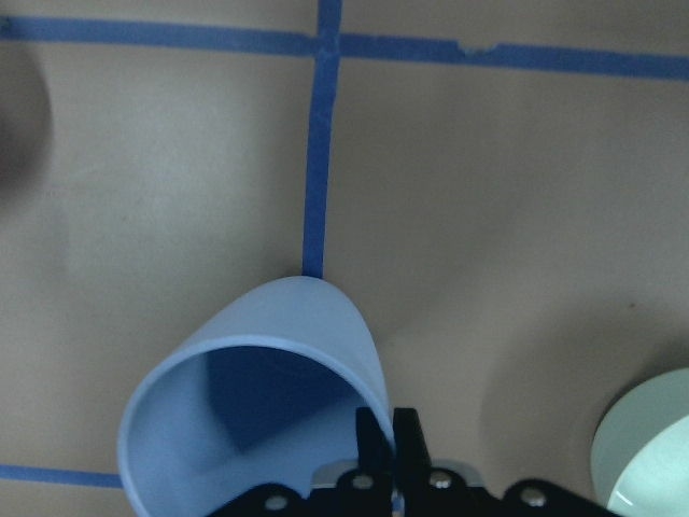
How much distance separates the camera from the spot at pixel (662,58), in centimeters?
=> 20.6 cm
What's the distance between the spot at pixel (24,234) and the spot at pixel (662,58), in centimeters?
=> 29.7 cm
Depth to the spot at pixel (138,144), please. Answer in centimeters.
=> 22.6 cm
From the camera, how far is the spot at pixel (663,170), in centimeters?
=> 22.3 cm
